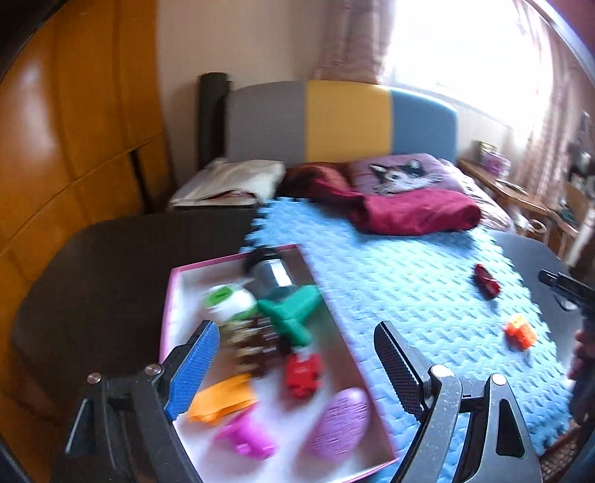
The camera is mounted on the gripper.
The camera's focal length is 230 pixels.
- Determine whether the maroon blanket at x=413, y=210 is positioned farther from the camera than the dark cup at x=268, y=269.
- Yep.
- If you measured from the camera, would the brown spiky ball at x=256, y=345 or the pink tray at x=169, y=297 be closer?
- The brown spiky ball.
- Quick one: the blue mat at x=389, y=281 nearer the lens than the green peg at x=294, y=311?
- Nope.
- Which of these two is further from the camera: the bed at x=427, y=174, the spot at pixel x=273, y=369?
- The bed at x=427, y=174.
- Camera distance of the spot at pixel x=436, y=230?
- Approximately 0.404 m.
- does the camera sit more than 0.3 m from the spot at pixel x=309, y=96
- Yep.
